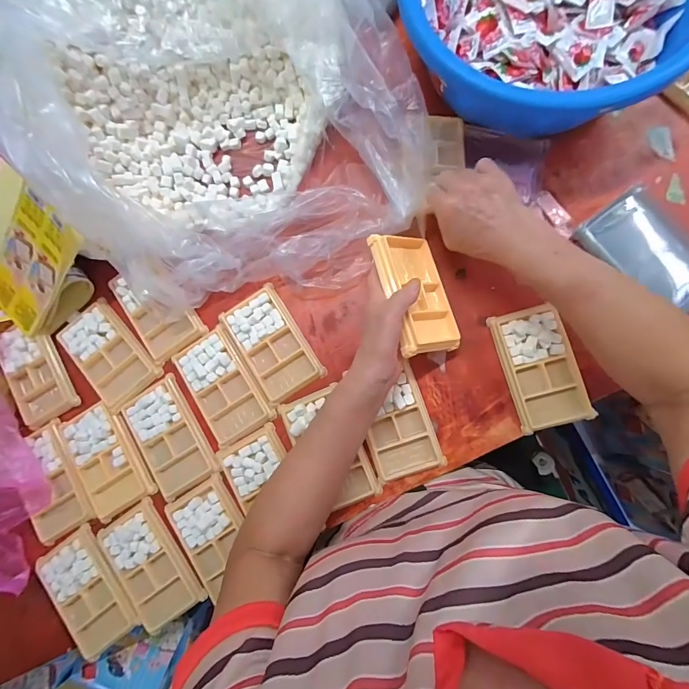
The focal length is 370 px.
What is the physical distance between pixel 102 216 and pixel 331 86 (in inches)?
11.46

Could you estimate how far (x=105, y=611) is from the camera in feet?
1.45

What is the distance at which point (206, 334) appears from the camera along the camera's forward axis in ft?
1.55

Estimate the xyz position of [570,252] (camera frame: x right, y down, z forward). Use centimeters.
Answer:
(21.0, -8.5, 34.0)

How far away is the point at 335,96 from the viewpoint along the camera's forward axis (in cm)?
41.5

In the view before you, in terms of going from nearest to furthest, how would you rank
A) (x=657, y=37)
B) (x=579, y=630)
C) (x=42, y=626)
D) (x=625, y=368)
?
(x=579, y=630) < (x=625, y=368) < (x=657, y=37) < (x=42, y=626)

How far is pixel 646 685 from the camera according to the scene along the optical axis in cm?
15.2

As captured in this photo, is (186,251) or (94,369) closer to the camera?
(186,251)

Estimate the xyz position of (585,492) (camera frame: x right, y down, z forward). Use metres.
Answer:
(0.593, 0.365, 0.900)

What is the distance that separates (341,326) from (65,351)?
1.196 feet

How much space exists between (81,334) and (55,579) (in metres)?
0.30

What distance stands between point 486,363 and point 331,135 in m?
0.34

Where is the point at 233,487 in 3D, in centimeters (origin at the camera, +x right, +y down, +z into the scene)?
(-13.3, 17.1, 44.0)

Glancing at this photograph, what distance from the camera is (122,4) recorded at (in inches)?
16.26

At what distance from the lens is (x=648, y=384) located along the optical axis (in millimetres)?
311

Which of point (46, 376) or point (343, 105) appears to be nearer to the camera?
point (343, 105)

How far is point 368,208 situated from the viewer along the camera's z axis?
418 mm

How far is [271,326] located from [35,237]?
290 mm

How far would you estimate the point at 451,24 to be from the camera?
0.41m

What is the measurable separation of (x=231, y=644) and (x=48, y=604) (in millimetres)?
375

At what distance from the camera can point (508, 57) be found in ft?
1.28

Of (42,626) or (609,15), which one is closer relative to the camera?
(609,15)

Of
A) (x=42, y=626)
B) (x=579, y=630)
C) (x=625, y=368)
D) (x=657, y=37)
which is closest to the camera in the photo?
(x=579, y=630)
